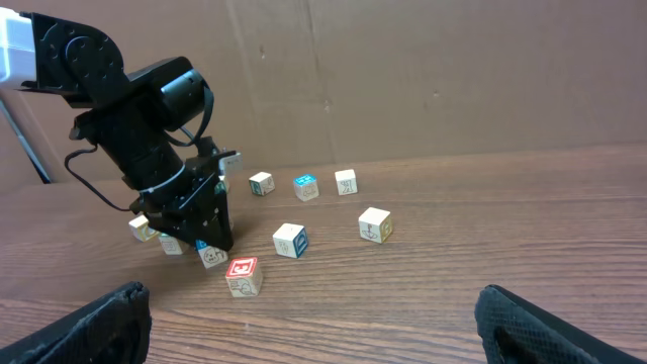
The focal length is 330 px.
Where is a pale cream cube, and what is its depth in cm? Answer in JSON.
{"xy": [137, 228], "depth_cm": 49.9}
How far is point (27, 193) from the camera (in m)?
0.83
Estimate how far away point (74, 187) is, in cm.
81.6
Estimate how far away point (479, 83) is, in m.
0.53
